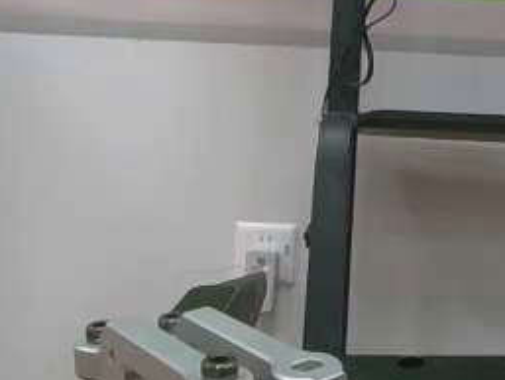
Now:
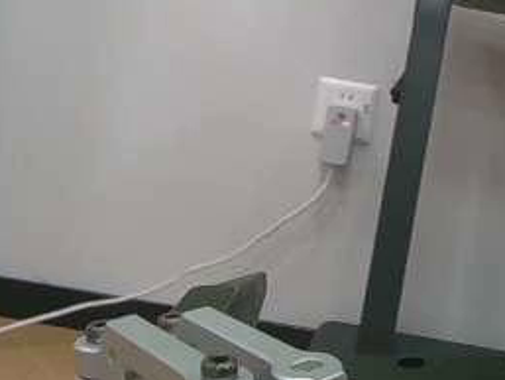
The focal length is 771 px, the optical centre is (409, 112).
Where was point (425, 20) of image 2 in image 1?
[329, 162]
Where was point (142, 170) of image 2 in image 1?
[58, 343]
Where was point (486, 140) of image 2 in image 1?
[412, 265]
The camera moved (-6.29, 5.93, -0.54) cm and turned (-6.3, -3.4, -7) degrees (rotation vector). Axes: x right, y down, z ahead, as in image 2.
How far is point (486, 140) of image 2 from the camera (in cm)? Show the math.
In image 1: (412, 265)
Lens distortion: small
Without the rotation = (412, 265) rotated by (6.3, 3.4, 7) degrees = (444, 181)
Shift in x = 444 − 486 = -42 px
Pixels from centre = 444 − 409 = 35 px
Depth = (focal length × move right − pixels from centre × move ahead) ÷ shift = (771 × (-6.29) − 35 × (-0.54)) ÷ (-42) = (-4849.59 − (-18.9)) ÷ (-42) = -4830.69 ÷ (-42) = 115.0 cm
